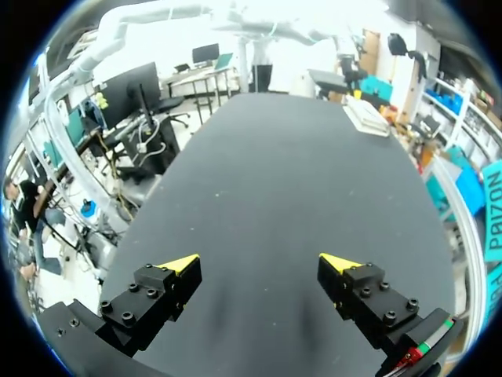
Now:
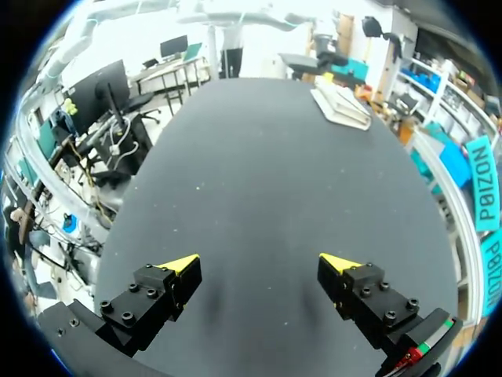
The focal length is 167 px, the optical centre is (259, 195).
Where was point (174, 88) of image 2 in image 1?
[204, 94]
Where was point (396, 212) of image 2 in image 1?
[402, 236]
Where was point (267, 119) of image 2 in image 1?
[290, 137]
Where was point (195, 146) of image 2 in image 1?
[220, 156]
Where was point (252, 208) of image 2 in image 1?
[265, 218]
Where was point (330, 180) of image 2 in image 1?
[341, 200]
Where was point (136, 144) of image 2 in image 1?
[163, 145]
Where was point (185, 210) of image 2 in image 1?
[205, 213]
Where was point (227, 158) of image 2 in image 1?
[248, 171]
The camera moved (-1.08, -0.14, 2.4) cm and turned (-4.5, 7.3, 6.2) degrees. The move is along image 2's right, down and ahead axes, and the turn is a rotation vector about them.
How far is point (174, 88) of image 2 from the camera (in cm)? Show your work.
Match in image 1: (204, 94)
Lens distortion: too large to triangulate
Depth by eye ≈ 257.5 cm
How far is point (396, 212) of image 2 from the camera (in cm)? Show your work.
Match in image 1: (402, 236)
Lens distortion: too large to triangulate
Depth by eye ≈ 22.5 cm
